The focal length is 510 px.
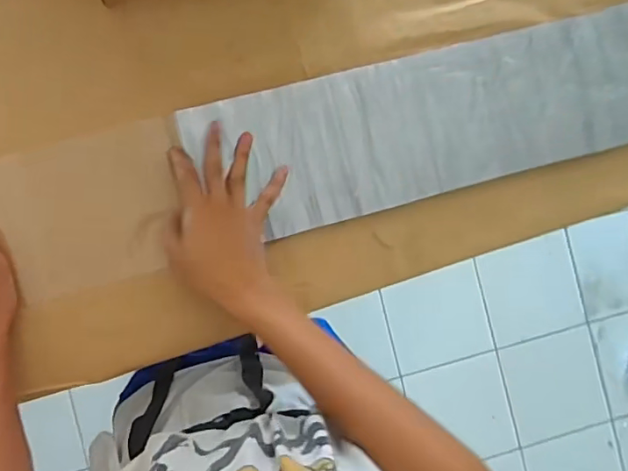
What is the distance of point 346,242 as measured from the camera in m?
0.546

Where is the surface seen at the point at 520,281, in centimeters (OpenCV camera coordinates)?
(57.2, 12.7, 155.2)

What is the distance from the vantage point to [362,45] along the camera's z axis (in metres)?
0.538

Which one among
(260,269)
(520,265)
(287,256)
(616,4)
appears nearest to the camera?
(260,269)

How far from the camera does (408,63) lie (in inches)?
21.15

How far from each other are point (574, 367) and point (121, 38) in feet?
5.193

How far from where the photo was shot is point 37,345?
1.492 feet

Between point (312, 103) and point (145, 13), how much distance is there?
7.60 inches

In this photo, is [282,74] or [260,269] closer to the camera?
[260,269]

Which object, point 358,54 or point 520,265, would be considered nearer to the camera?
point 358,54

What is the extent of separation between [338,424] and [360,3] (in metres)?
0.413

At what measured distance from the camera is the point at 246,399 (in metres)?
0.499

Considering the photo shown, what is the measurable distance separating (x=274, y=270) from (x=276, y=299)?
0.239 ft

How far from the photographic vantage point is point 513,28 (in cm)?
56.9

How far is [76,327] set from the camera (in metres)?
0.479

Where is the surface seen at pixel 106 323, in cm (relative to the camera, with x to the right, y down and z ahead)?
(-21.4, 9.0, 49.6)

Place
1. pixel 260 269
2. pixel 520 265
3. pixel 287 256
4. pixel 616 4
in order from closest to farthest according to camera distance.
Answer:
pixel 260 269
pixel 287 256
pixel 616 4
pixel 520 265

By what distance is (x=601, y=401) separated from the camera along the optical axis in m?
1.630

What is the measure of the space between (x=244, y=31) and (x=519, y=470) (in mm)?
1515

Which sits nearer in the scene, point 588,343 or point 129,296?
point 129,296

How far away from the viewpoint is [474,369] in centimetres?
159.4

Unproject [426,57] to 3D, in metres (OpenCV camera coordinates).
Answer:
(0.113, -0.185, 0.543)

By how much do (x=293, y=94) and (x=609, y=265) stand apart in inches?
55.96
